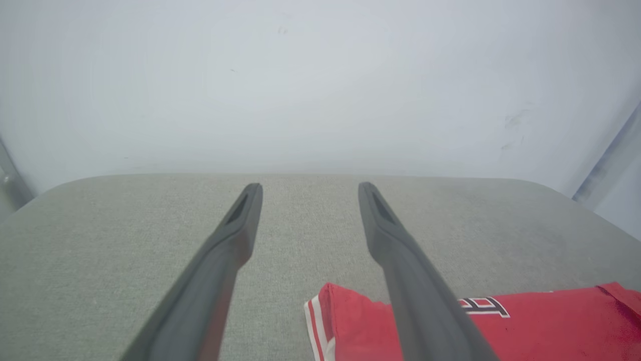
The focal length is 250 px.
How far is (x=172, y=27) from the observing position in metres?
0.489

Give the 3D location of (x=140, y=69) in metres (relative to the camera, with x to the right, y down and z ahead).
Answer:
(-0.388, -0.220, 0.517)

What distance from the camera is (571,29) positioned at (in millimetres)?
627

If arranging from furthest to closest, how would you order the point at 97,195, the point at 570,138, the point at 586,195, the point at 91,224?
the point at 586,195 → the point at 570,138 → the point at 97,195 → the point at 91,224

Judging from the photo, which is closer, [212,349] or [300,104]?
[212,349]

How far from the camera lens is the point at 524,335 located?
0.248m

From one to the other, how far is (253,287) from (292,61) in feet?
1.575

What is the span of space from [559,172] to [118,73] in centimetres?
142.7

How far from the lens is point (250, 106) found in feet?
1.957

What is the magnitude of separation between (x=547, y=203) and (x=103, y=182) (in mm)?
861

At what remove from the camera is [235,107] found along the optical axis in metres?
0.592

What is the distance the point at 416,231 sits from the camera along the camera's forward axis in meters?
0.368

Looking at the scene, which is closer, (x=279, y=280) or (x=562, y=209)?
(x=279, y=280)

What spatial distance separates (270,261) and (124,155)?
1.837ft

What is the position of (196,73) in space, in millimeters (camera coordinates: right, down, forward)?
(-277, -217, 540)

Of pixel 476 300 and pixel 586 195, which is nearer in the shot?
pixel 476 300

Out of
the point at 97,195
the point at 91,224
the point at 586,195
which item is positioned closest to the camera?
the point at 91,224

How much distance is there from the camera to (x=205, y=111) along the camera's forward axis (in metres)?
0.586

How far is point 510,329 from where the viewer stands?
0.252 metres

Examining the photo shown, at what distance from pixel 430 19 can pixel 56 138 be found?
36.75 inches

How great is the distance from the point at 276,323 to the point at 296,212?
0.549ft

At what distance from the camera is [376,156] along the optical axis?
0.727 metres

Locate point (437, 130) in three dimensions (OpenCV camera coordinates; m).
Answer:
(0.343, -0.121, 0.720)
